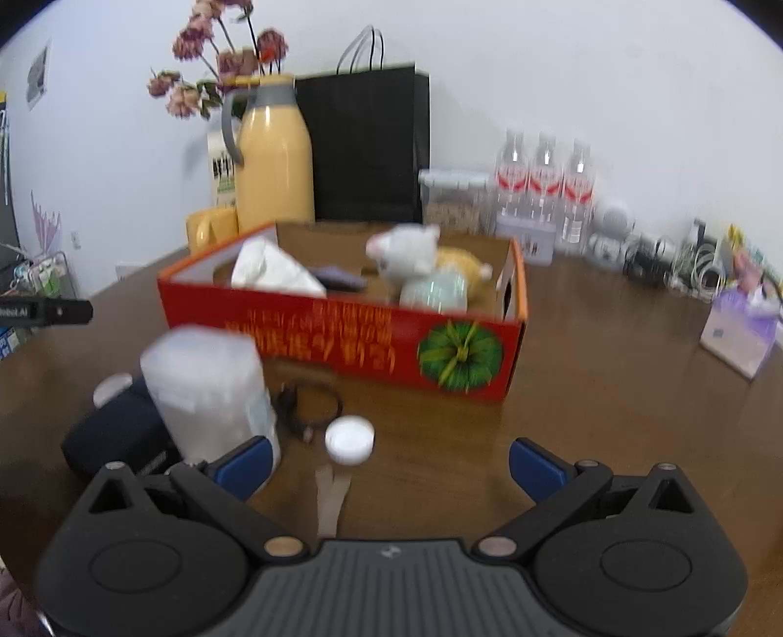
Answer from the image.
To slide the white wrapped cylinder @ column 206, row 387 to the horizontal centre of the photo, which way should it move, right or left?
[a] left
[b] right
b

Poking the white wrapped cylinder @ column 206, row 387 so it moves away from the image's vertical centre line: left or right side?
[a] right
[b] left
a

